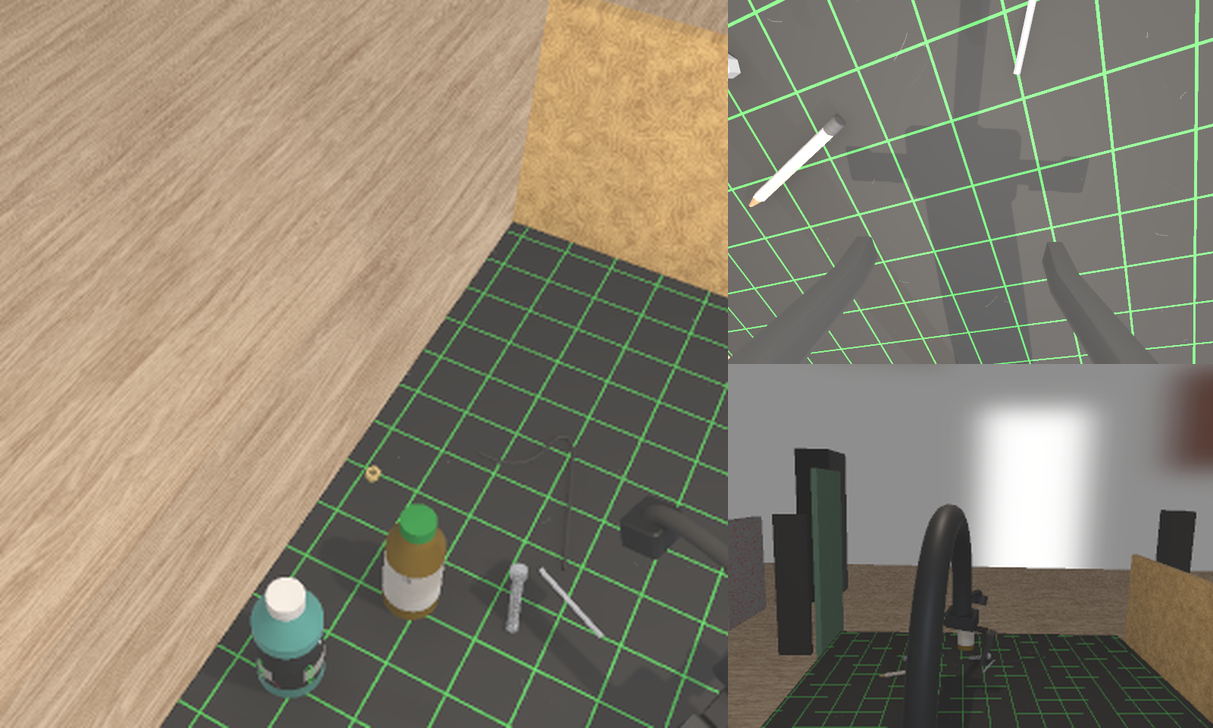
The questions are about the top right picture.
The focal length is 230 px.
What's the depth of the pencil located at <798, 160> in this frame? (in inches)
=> Roughly 7.8 in.
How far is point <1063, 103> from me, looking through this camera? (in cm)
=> It's 17.1 cm away.
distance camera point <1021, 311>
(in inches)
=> 9.7 in, roughly.
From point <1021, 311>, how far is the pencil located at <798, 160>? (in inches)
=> Just about 10.1 in.
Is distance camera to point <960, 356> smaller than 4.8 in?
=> No
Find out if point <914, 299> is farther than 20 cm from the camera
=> Yes
